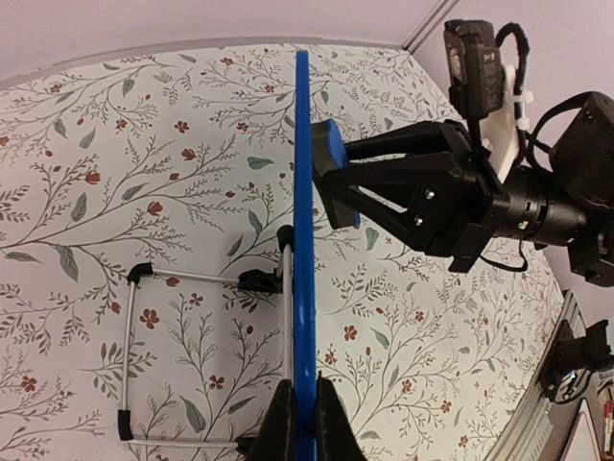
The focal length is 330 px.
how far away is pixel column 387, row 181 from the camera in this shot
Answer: Around 7.3 inches.
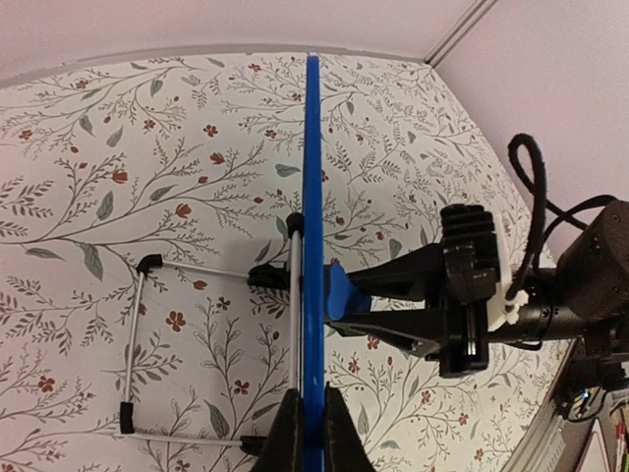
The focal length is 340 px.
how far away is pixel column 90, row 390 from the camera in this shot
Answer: Around 8.0 inches.
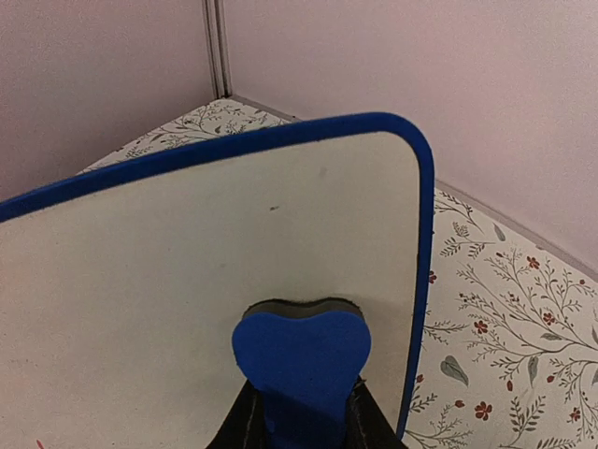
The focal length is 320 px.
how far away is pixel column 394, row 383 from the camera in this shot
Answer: Around 4.9 inches.
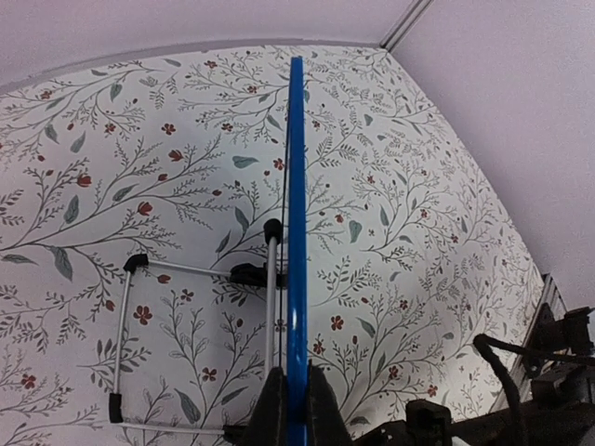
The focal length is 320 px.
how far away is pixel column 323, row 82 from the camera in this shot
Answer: Around 20.2 inches.
